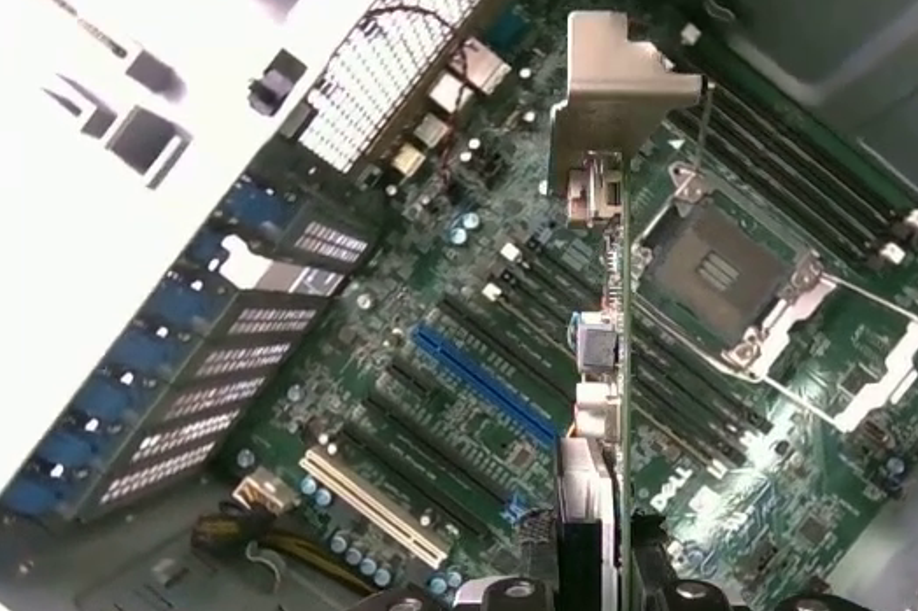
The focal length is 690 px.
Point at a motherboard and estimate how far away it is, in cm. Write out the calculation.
Location: (808, 352)
Edge pixels: (360, 169), (843, 554)
Apparent size = sqrt((843 - 360)**2 + (554 - 169)**2) = 618 px
Physical size ~ 30.4 cm
Depth = focal length * physical size / apparent size = 690 * 30.4 / 618 = 33.9 cm
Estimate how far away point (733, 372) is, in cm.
34.6
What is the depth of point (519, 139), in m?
0.344
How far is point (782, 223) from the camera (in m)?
0.346
